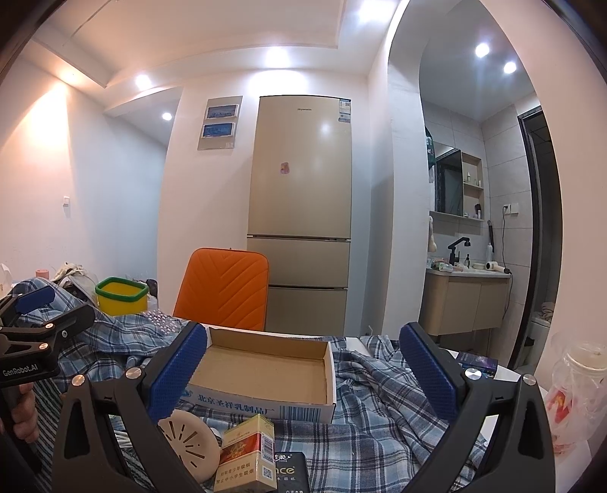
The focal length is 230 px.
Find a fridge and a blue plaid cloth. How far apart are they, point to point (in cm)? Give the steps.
Fridge: pixel (300, 206), depth ≈ 112.6 cm
Blue plaid cloth: pixel (384, 430), depth ≈ 21.6 cm
Gap in the image plane ≈ 47.5 cm
Depth gap = 112.6 − 21.6 = 91.0 cm
Straight-line distance = √(gap in the image plane² + depth gap²) = √(47.5² + 91.0²) = 102.7 cm
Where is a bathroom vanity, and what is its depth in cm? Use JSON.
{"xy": [469, 300], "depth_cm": 121.4}
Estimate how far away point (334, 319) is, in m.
1.168
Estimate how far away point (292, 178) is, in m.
1.117
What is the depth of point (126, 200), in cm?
243.1
